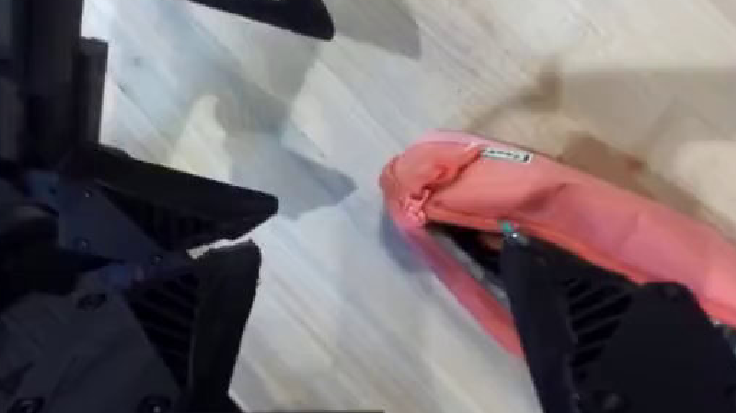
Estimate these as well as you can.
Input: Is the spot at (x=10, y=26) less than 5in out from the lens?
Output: no
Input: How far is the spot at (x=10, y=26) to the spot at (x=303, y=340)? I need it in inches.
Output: Somewhere around 11.7in.
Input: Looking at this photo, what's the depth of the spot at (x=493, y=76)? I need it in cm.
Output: Its depth is about 33.4cm.
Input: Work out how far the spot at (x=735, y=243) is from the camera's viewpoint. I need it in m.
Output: Close to 0.304m.
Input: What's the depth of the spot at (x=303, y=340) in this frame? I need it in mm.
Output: The spot at (x=303, y=340) sits about 422mm away.
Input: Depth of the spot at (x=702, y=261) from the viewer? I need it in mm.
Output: It's 249mm away.
